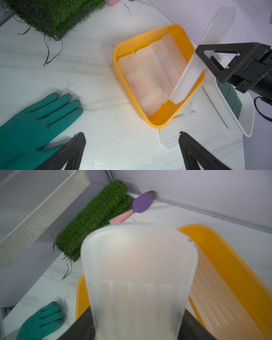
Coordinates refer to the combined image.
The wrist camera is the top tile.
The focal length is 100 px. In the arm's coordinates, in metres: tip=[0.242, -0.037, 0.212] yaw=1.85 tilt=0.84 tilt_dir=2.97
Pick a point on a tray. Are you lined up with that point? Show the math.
Tray: pixel (147, 36)
Where the gripper would land if lowered straight down: (103, 121)
Offset right in the image ≈ 0.115 m
Offset up in the image ≈ 0.250 m
Image right, in the arm's axes = (cos(yaw), sin(yaw)) = (cos(1.85), sin(1.85)) = (-0.276, 0.961)
Image up, in the arm's axes = (-sin(yaw), cos(yaw)) = (-0.961, -0.276)
Move = offset right × image right + offset up × image up = 0.115 × (-0.276, 0.961) + 0.250 × (-0.961, -0.276) = (-0.272, 0.042) m
New position = tip + move = (0.242, -0.037) + (-0.272, 0.042) = (-0.030, 0.005) m
Length of the move = √((-0.272)² + 0.042²) = 0.275 m
Lined up (within 0.02 m)? 0.275 ≥ 0.02, so no
